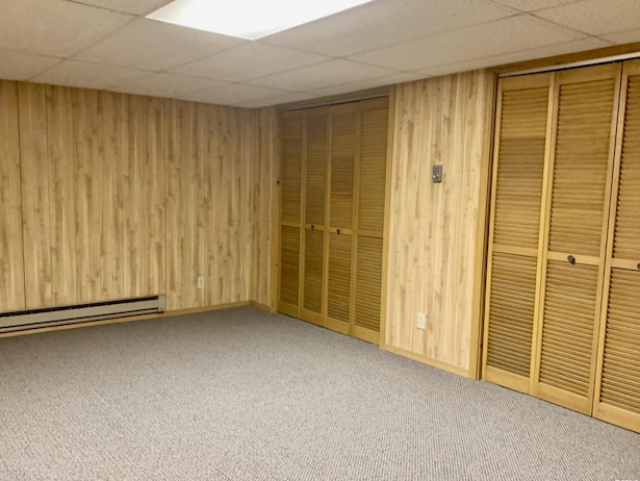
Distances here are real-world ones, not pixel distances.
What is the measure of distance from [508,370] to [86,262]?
3.77 meters

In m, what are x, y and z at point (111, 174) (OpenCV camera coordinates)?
(-1.98, -0.63, 4.98)

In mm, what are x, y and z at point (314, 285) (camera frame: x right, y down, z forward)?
(-52, 450, 5218)

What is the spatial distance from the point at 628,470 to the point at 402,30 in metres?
2.48

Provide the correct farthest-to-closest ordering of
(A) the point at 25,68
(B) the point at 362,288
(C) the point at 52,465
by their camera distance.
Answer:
(B) the point at 362,288, (A) the point at 25,68, (C) the point at 52,465

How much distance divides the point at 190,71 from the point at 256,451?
8.62 feet

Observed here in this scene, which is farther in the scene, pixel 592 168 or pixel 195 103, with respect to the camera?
pixel 195 103

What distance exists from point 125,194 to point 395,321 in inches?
112

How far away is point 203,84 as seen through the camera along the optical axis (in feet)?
14.2

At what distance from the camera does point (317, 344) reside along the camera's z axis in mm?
4584

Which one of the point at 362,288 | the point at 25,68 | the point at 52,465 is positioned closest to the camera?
the point at 52,465

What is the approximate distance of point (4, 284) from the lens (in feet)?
14.8

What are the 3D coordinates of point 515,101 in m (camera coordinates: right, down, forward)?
(1.31, -0.93, 3.53)

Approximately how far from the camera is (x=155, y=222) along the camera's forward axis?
17.4ft

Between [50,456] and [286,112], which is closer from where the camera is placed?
[50,456]

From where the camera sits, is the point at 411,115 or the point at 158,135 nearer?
the point at 411,115

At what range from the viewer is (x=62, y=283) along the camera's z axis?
479cm

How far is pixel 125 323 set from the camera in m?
5.12

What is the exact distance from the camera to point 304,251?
533 centimetres

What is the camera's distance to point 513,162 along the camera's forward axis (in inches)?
140

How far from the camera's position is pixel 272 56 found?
130 inches

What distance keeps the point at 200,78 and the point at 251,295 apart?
2730 mm

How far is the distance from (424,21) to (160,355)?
3119mm
